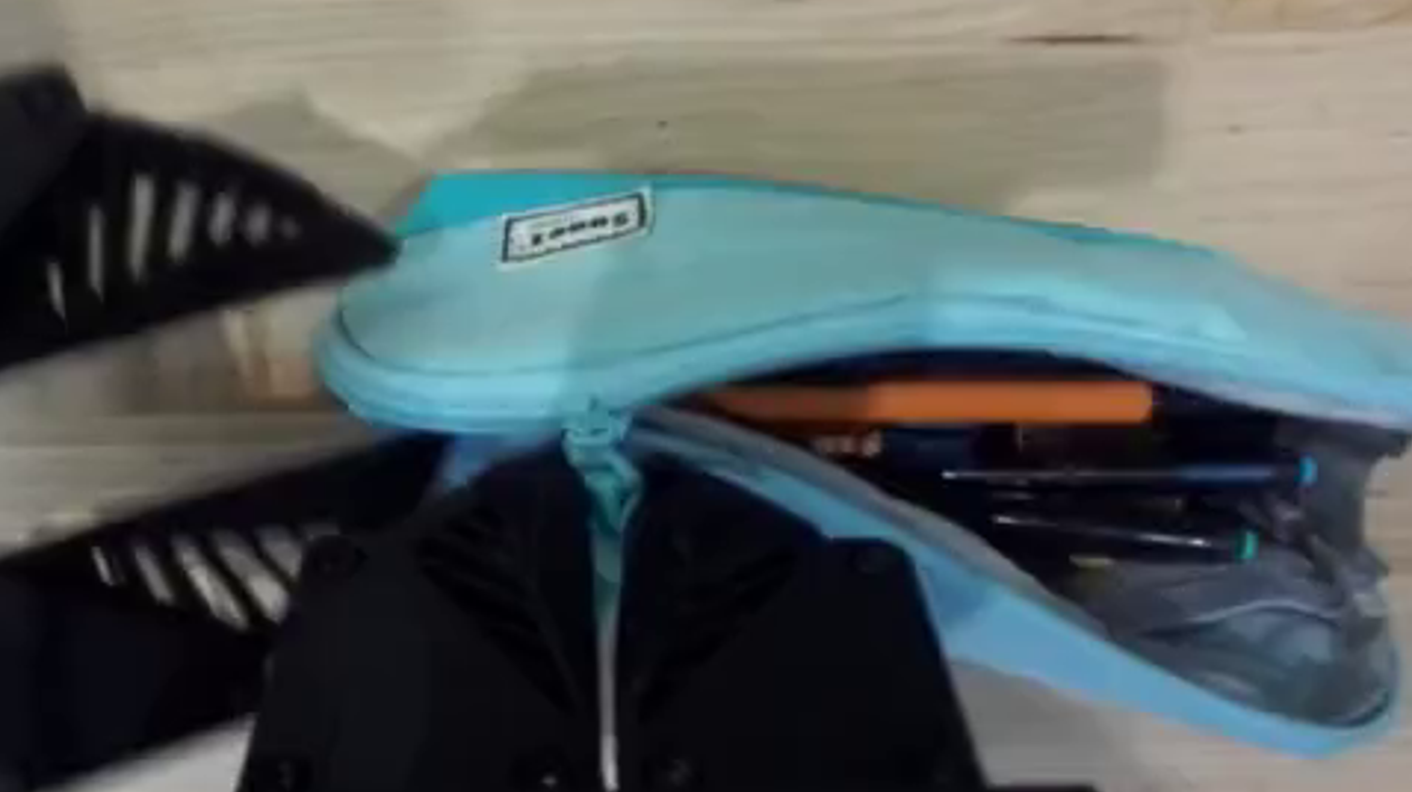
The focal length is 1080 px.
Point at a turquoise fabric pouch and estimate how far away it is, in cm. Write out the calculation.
Location: (589, 294)
Endpoints: (333, 316), (1359, 521)
Size in the image = √((1359 - 333)² + (521 - 316)²) = 1046 px
Actual size ≈ 22.0 cm
Depth = focal length · actual size / size in the image = 1080 · 22.0 / 1046 = 22.7 cm
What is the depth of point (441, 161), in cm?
27.8
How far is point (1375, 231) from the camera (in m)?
0.27
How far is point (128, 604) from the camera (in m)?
0.17
